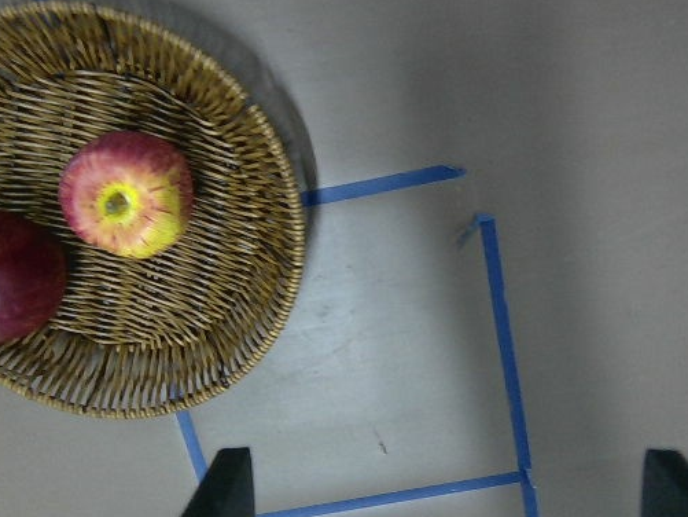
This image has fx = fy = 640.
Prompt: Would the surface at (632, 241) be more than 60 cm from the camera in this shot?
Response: no

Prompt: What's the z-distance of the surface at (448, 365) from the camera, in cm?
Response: 44.4 cm

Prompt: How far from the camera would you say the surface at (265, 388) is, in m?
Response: 0.456 m

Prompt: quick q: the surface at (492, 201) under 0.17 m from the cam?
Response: no

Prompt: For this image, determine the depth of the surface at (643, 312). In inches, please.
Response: 16.7 in

